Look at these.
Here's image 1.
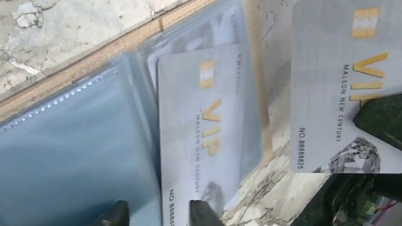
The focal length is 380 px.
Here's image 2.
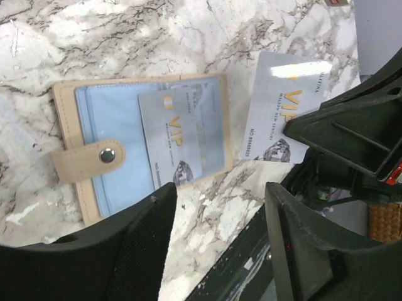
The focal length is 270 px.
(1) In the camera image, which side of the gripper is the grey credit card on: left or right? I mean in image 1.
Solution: right
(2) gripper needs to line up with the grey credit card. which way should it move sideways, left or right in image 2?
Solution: right
